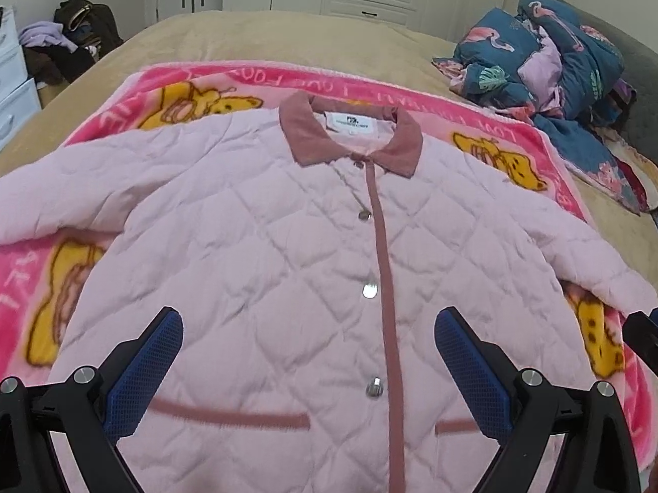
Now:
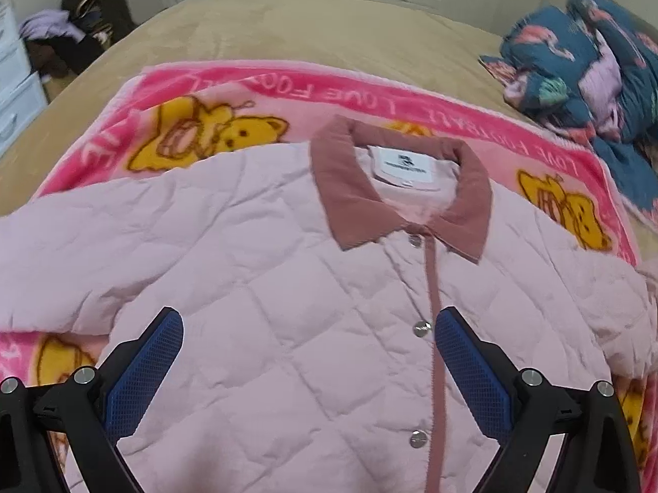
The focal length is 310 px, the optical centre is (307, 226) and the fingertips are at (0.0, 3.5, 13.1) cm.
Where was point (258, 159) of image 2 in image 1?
[241, 116]
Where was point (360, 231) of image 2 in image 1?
[315, 155]
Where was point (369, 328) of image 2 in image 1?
[323, 213]
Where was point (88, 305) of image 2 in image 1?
[110, 201]
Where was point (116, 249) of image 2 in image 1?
[133, 168]
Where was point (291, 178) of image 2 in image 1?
[265, 127]
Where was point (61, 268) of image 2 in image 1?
[87, 182]
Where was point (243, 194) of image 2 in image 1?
[230, 135]
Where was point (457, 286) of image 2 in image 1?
[393, 191]
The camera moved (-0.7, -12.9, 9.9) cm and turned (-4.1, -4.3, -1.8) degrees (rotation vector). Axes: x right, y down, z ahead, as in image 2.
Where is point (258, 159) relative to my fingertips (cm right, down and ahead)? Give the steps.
Match in image 1: (241, 116)
Lens distortion: too large to triangulate
Depth ≈ 34.8 cm
Right of the camera ≈ -5.6 cm
Down from the camera ≈ -7.8 cm
From the fingertips = (right, down, depth) - fingertips = (-5.6, -7.8, 34.8) - (0.0, 3.5, 13.1) = (-5.6, -11.3, 21.7) cm
If I closed now, would that point be between the fingertips? no
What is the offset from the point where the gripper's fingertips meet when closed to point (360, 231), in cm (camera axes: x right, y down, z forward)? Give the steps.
Match in image 1: (315, 155)
Lens distortion: small
Corrected for the turn = (315, 155) rotated by (4.1, 4.3, 1.8) degrees = (341, 131)
Parallax in y = 131 - 231 = -100 px
Pixels from centre = 131 - 226 = -95 px
Depth = (focal length × move down - pixels from centre × move ahead) / parallax = (310 × (-12.9) - (-95) × 9.9) / (-100) = (-3999 - (-940.5)) / (-100) = -3058.5 / (-100) = 30.6 cm
Right of the camera ≈ 5.4 cm
Down from the camera ≈ 0.4 cm
From the fingertips = (right, down, depth) - fingertips = (5.4, 0.4, 30.6) - (0.0, 3.5, 13.1) = (5.4, -3.1, 17.5) cm
If I closed now, would that point be between the fingertips? no
